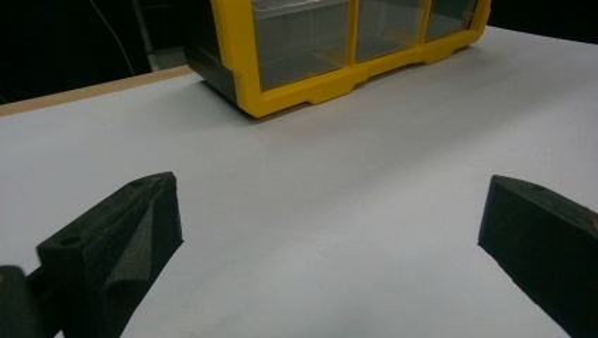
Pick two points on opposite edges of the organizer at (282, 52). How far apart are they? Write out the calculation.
True size ≈ 33.0 cm
Edges: (186, 58), (443, 58)
Apparent size = 443 - 186 = 257 px
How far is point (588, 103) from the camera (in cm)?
31.1
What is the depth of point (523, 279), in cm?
7.9
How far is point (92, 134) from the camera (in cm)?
28.4
